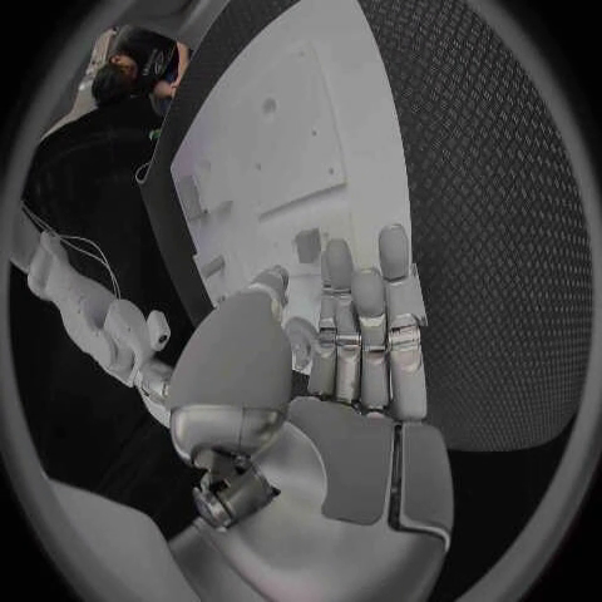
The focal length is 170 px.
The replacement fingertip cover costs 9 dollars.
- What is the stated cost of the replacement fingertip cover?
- The replacement fingertip cover costs 9 dollars.
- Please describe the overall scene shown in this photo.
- A grey robotic hand with jointed fingers reaches over a pale board that carries several small parts, beside a dark textured surface. Another robotic arm is visible on the left, and a person with dark hair appears in the upper left background. The view is rounded and darkened at the corners, as if taken through a wide-angle lens.
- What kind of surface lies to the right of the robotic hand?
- It is a dark surface with a repeating textured pattern.
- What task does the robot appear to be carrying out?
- Possibly handling parts on a board.
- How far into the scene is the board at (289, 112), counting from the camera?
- Estimated at 11.7cm.
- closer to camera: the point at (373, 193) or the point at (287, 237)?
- The point at (373, 193), by the look of it.
